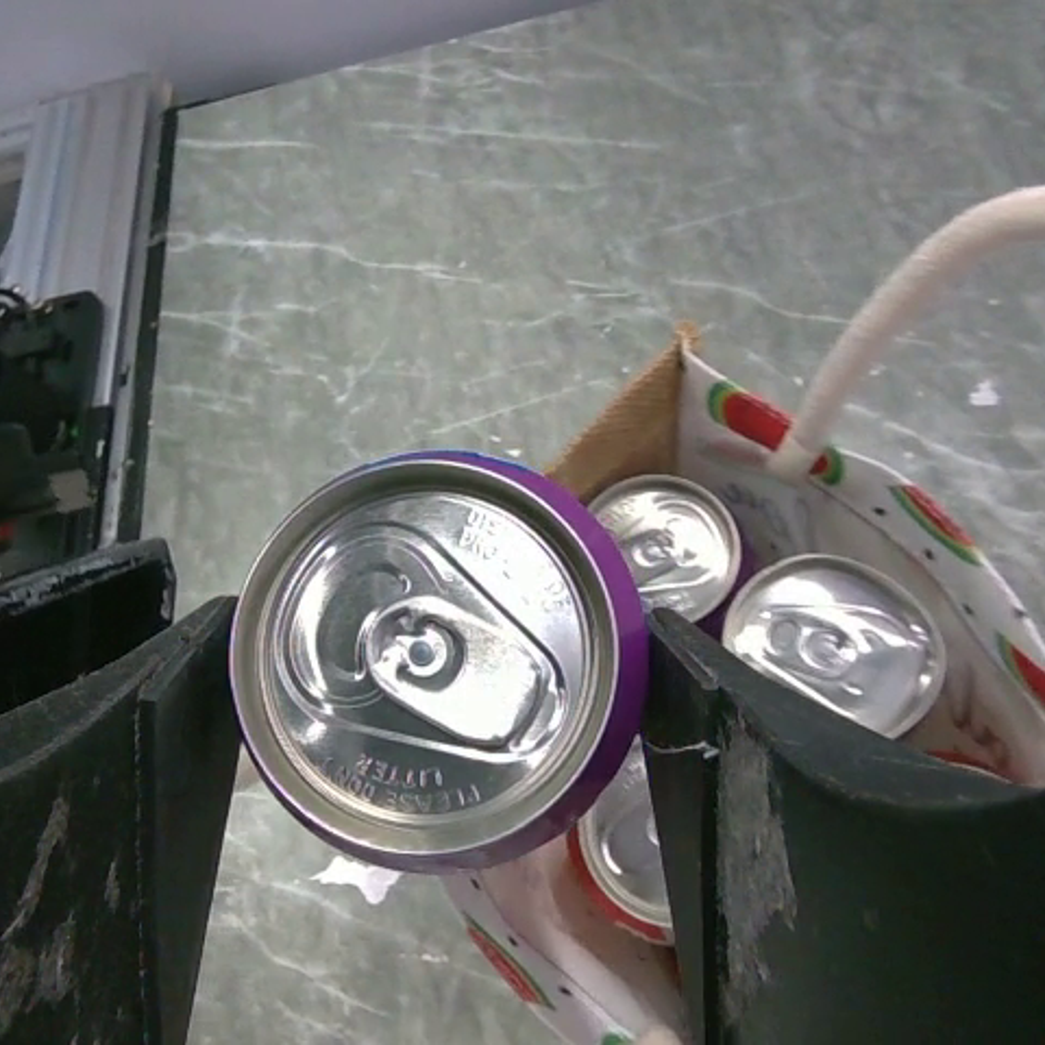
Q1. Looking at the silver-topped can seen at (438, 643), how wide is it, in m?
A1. 0.057 m

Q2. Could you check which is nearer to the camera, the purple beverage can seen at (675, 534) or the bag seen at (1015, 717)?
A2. The bag

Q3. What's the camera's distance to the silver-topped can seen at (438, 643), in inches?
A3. 4.7 in

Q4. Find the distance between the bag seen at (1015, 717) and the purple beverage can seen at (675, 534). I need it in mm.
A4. 108 mm

